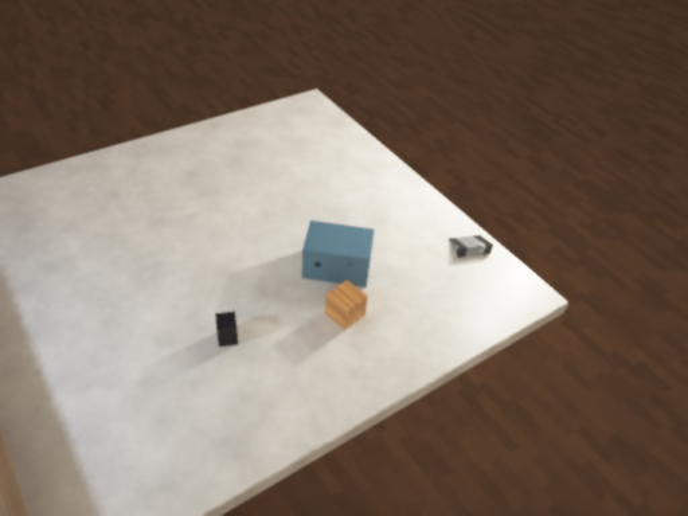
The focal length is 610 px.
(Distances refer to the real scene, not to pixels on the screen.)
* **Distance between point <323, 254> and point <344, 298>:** 88 mm
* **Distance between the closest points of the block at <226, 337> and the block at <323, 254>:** 150 mm
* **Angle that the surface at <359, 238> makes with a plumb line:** 90 deg
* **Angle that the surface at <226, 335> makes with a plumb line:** 0 deg
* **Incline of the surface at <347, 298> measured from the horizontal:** 1 deg
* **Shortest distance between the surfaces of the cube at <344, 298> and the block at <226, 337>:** 142 mm
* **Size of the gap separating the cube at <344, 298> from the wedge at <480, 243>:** 222 mm
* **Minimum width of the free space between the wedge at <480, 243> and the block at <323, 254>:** 155 mm
